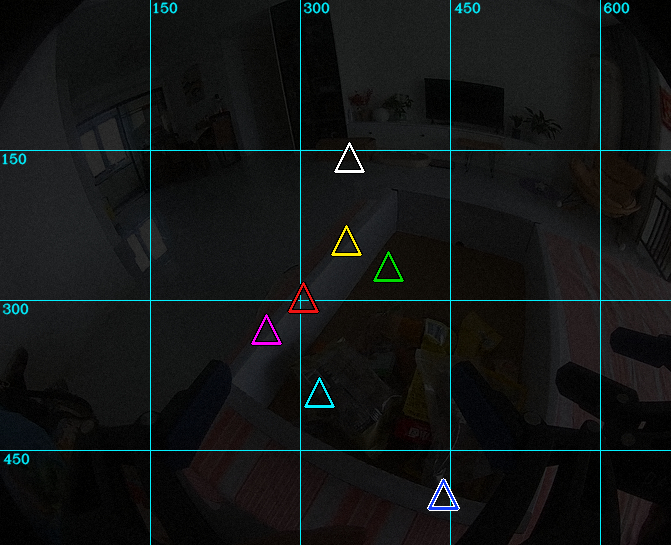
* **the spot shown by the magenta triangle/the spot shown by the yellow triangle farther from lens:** the spot shown by the yellow triangle
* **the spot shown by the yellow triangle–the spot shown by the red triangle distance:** 12.5 cm
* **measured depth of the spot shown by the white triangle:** 258.7 cm
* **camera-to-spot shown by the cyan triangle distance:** 24.7 cm
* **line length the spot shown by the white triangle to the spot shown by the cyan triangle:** 280.5 cm
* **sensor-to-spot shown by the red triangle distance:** 32.9 cm
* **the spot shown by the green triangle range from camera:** 46.4 cm
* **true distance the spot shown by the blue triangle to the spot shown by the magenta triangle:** 25.2 cm
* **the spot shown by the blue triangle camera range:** 14.9 cm
